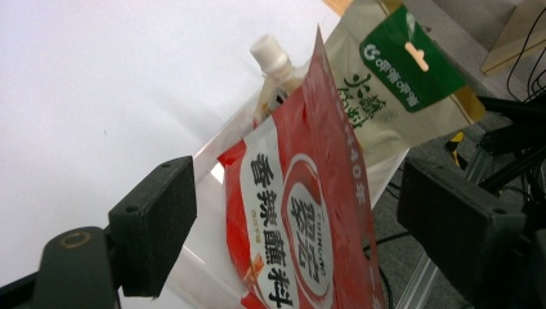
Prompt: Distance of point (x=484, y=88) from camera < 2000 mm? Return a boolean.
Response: True

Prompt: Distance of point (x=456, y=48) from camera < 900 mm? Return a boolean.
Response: False

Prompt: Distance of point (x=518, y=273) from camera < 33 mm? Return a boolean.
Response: False

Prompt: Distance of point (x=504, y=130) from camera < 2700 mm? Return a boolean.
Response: True

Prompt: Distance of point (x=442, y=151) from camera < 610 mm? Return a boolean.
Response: False

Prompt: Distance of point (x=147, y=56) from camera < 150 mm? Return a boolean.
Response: False

